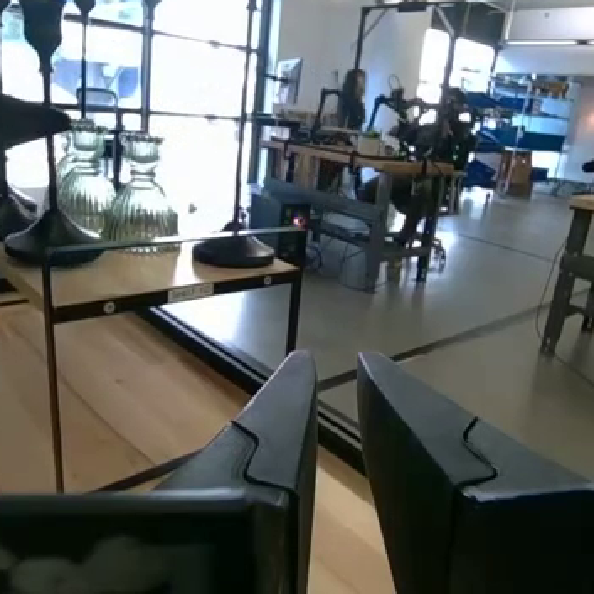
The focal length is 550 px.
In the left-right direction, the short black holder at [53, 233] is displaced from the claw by 195 millimeters left.
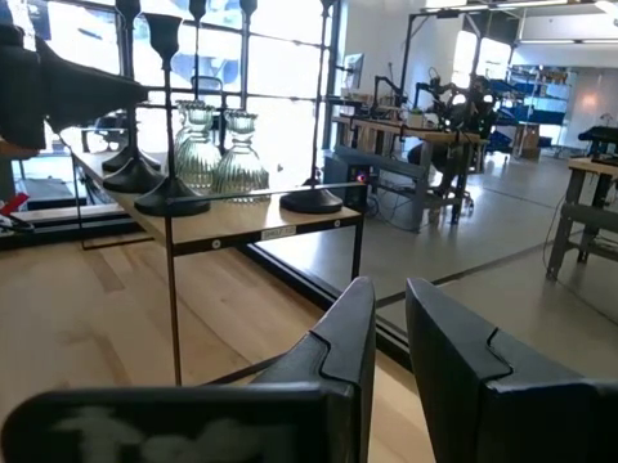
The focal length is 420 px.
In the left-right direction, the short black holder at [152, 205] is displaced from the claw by 200 millimeters left.
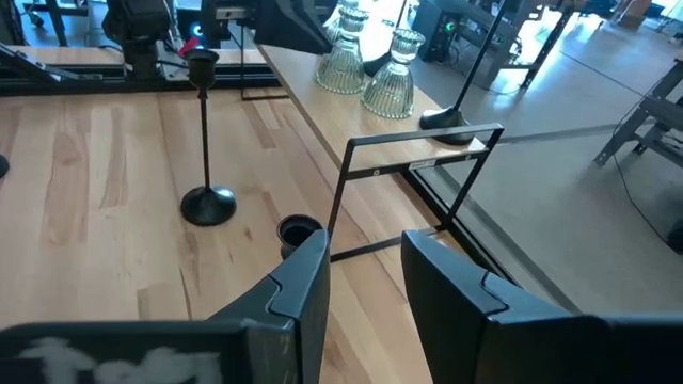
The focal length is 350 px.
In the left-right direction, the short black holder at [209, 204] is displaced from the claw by 177 millimeters left.
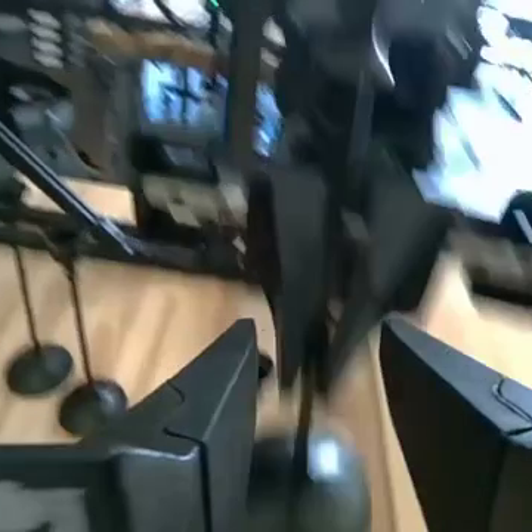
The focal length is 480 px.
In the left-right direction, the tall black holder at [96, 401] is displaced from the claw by 199 millimeters left.
